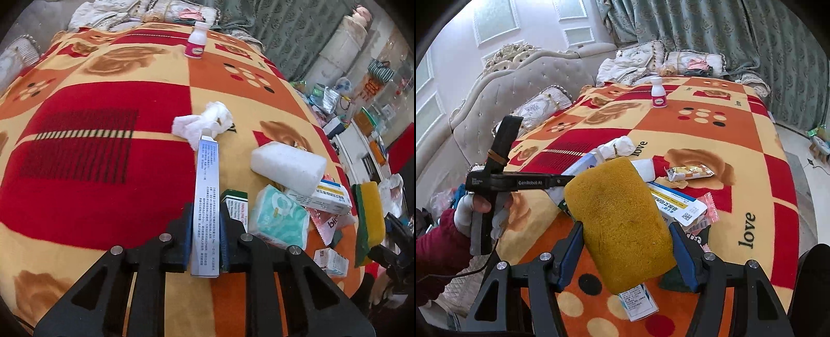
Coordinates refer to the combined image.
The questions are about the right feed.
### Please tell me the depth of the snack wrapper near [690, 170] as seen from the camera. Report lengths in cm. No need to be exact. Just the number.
24

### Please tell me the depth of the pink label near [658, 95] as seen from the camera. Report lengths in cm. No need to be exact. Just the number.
46

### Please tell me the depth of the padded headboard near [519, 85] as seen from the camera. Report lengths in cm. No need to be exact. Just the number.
87

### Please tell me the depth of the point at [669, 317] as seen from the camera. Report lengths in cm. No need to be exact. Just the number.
12

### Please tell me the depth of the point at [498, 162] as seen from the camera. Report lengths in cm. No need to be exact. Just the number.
16

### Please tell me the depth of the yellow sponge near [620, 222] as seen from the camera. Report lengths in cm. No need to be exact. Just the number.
11

